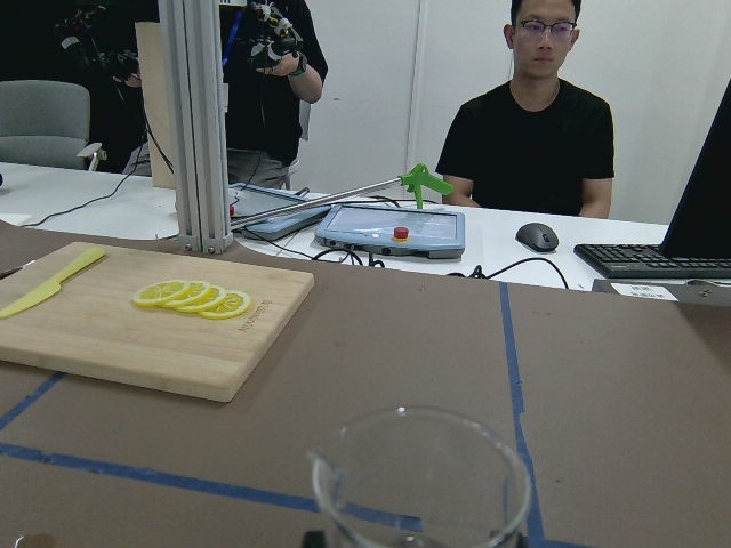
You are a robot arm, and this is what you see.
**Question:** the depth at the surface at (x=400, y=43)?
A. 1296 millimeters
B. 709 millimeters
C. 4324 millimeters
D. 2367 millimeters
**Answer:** D

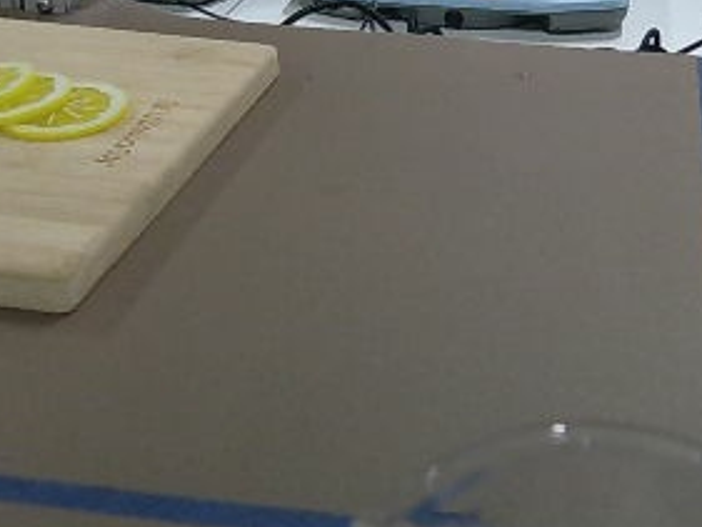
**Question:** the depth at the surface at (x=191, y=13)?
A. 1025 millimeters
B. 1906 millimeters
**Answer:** A

